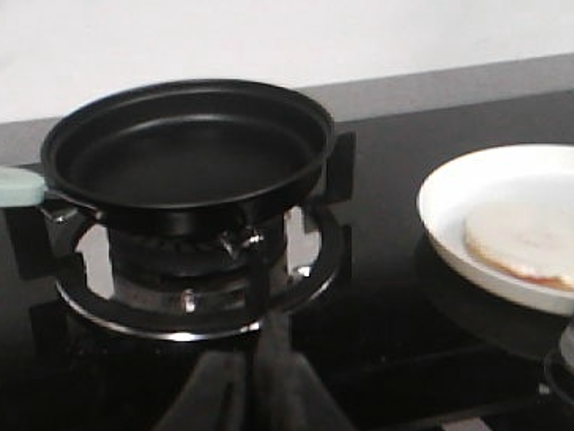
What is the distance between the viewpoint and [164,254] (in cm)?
42.7

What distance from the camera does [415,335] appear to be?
41.5 centimetres

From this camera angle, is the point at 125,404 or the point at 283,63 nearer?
the point at 125,404

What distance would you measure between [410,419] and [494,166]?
0.240 metres

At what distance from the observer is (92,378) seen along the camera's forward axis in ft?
1.277

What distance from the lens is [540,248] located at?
435 mm

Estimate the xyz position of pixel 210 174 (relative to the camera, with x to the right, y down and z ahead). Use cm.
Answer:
(-4.6, -2.4, 45.9)

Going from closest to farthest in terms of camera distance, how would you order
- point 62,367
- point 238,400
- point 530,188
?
point 238,400 < point 62,367 < point 530,188

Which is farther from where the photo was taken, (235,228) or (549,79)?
(549,79)

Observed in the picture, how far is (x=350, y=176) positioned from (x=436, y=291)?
0.327 feet

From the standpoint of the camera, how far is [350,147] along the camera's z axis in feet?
1.623

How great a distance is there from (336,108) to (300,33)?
82mm

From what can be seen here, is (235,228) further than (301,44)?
No

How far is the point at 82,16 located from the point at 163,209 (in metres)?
0.361

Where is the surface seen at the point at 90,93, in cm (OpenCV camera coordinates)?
(-17.8, -11.0, 69.9)

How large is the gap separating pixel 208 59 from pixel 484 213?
0.336 meters

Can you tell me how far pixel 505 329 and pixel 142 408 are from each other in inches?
7.67

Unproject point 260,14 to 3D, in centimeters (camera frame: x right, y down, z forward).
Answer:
(-2.4, -18.2, 70.6)

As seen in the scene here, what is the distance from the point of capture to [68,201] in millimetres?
383

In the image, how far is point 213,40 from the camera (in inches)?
27.79

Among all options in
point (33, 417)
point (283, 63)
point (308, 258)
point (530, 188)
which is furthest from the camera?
point (283, 63)

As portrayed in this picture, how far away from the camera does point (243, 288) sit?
432 mm

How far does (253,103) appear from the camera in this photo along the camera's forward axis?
1.627 ft
